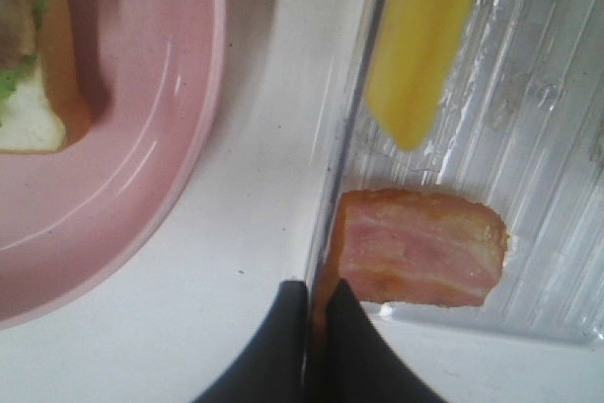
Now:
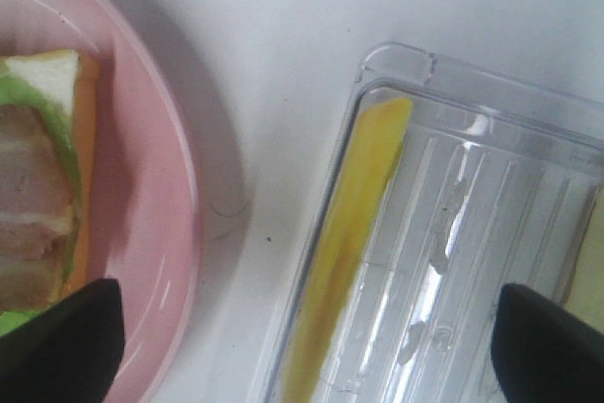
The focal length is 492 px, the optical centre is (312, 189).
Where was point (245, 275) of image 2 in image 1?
[285, 28]
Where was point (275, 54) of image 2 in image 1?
out of view
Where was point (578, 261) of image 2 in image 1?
out of view
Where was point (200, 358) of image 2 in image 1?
[241, 145]
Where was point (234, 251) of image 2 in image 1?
out of view
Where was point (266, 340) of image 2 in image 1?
[321, 115]
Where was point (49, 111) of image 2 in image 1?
out of view
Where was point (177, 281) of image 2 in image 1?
[196, 31]
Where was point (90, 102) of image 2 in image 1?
out of view
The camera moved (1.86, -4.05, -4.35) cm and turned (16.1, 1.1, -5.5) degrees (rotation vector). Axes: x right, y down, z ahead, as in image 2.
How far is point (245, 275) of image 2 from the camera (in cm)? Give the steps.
In image 1: (285, 28)
Lens distortion: small
With the camera's turn undone = (285, 28) rotated by (-16.1, -1.1, 5.5) degrees = (285, 169)
Shift in y = 169 - 275 = -106 px
Pixels from centre = 169 - 189 = -20 px
Depth = (focal length * move down - pixels from centre * move ahead) / shift = (492 * (-4.05) - (-20) * (-4.35)) / (-106) = (-1992.6 - 87) / (-106) = -2079.6 / (-106) = 19.6 cm
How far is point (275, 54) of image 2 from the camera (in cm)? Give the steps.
In image 1: out of view, so can't triangulate
Depth by eye: about 18.8 cm
